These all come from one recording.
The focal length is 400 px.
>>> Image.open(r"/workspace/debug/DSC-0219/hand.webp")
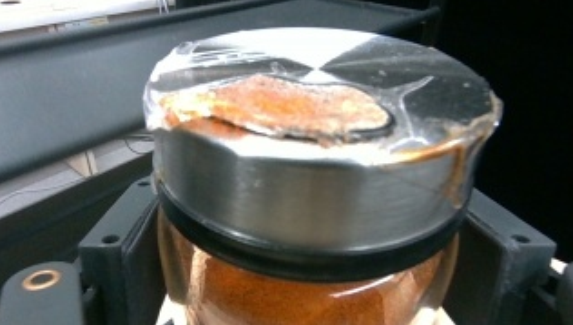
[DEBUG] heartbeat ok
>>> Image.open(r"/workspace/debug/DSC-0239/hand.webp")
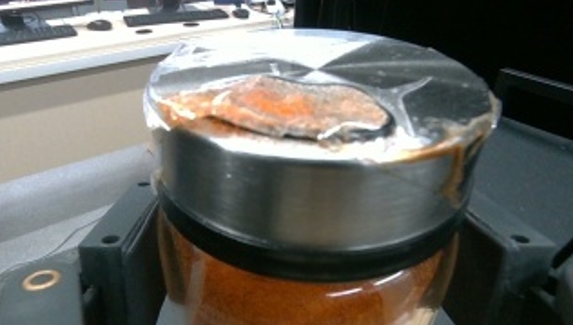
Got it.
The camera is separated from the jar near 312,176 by 0.055m.
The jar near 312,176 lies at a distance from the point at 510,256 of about 0.046m.
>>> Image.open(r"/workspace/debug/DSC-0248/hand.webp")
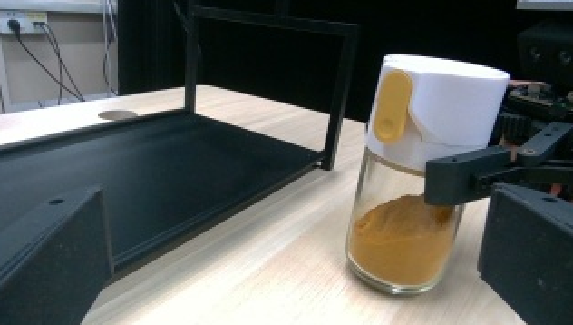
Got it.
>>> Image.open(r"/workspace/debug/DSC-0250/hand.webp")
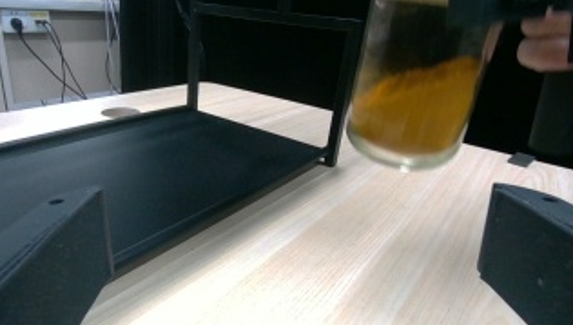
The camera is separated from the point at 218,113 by 0.529m.
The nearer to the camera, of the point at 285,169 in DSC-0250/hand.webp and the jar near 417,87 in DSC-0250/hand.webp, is the jar near 417,87 in DSC-0250/hand.webp.
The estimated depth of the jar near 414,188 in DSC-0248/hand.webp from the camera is 0.195m.
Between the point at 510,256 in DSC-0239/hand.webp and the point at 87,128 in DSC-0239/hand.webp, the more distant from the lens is the point at 87,128 in DSC-0239/hand.webp.
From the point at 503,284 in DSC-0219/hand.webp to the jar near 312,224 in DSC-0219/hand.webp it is 0.042m.
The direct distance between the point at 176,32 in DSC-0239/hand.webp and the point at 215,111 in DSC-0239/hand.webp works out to 1.664m.
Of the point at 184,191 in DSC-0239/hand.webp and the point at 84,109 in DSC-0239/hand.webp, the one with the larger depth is the point at 84,109 in DSC-0239/hand.webp.
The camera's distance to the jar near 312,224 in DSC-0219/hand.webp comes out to 0.058m.
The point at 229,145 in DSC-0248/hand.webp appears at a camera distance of 0.392m.
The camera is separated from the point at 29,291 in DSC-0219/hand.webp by 0.061m.
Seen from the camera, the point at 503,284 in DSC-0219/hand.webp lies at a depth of 0.075m.
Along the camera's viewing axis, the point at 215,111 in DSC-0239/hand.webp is 0.062m out.
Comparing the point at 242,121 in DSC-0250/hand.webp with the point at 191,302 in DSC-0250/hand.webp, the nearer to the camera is the point at 191,302 in DSC-0250/hand.webp.
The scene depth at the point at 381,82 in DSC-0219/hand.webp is 0.073m.
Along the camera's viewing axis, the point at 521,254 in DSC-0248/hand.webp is 0.084m out.
